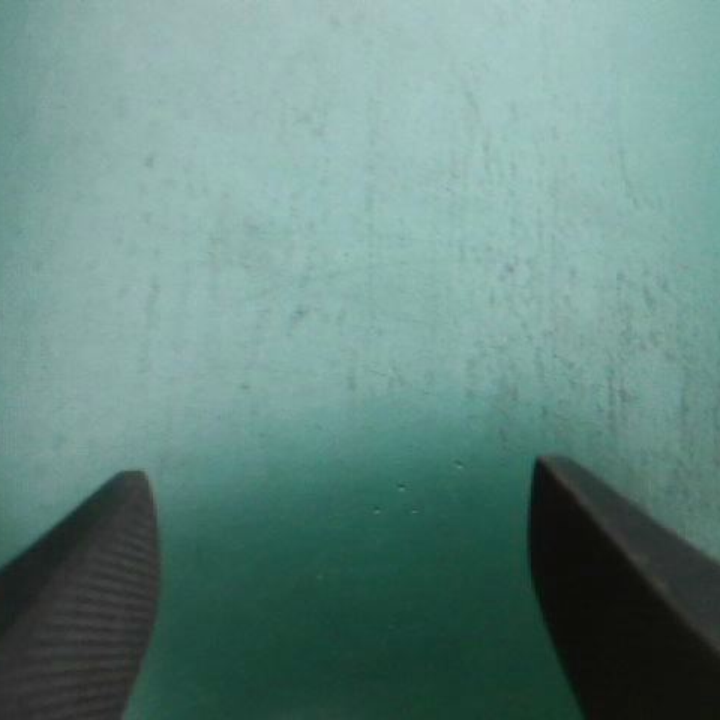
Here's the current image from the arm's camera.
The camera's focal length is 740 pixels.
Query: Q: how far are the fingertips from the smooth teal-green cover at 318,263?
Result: 18.8 centimeters
